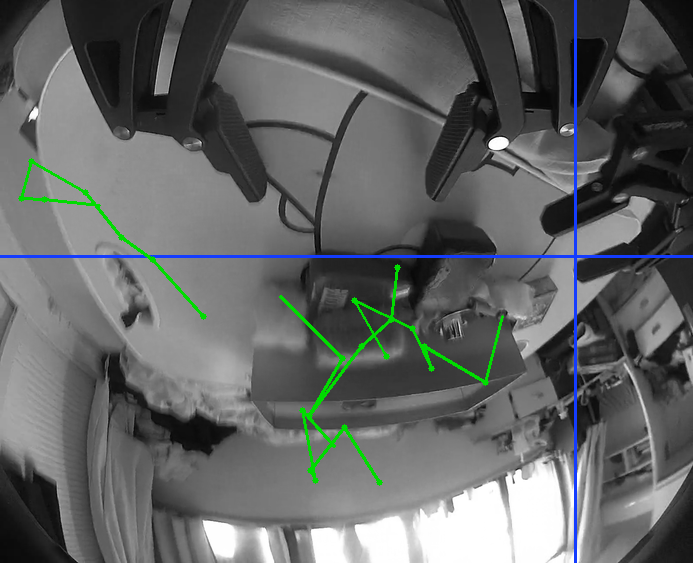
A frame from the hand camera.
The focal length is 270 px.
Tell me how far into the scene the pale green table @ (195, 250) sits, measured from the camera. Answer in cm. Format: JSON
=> {"estimate_cm": 14.8}
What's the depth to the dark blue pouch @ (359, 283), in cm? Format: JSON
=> {"estimate_cm": 15.2}
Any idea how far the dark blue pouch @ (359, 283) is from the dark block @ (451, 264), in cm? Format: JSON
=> {"estimate_cm": 5.3}
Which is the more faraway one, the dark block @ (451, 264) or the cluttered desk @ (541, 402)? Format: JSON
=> {"estimate": "cluttered desk"}
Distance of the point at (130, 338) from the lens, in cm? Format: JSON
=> {"estimate_cm": 21.9}
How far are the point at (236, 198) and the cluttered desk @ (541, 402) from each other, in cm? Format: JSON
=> {"estimate_cm": 161.3}
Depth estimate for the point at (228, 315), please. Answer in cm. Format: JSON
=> {"estimate_cm": 19.8}
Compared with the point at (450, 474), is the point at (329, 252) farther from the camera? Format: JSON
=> {"estimate": false}
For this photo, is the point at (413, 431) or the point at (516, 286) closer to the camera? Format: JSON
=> {"estimate": "point at (516, 286)"}
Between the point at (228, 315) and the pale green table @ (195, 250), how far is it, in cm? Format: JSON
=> {"estimate_cm": 7.0}
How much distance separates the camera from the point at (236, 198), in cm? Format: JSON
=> {"estimate_cm": 12.7}
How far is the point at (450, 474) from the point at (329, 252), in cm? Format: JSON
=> {"estimate_cm": 161.3}
